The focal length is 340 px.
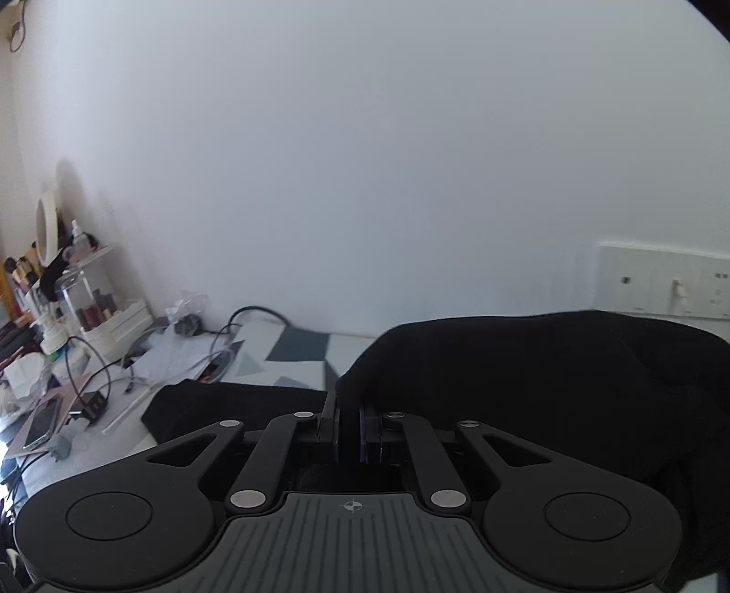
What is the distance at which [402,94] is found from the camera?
313 mm

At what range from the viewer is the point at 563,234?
327mm

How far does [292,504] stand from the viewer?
5.5cm

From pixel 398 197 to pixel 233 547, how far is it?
399 mm

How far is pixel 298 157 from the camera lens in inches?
15.95

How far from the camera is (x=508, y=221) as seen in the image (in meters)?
0.35

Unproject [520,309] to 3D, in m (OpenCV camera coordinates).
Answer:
(0.218, -0.014, 0.400)

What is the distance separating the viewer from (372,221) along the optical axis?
16.56 inches

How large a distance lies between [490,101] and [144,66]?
0.57m

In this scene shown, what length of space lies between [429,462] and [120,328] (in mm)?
803

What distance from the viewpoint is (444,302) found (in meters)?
0.44

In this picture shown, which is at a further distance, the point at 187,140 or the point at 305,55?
the point at 187,140

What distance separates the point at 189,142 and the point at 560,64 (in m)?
0.53

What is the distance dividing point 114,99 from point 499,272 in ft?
2.52

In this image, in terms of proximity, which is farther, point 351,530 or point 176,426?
point 176,426

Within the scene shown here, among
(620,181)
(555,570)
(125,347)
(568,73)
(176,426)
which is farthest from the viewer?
(125,347)

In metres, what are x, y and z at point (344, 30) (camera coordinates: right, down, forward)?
(-0.007, -0.332, 0.286)

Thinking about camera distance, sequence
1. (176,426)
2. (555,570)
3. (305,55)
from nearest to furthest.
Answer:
(555,570) < (305,55) < (176,426)

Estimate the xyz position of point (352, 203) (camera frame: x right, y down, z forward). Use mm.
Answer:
(3, -147, 416)

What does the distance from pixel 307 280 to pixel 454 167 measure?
0.28 meters

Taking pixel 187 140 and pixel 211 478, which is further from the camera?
pixel 187 140

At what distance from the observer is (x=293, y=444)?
83mm

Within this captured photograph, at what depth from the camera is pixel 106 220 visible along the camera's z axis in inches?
25.74
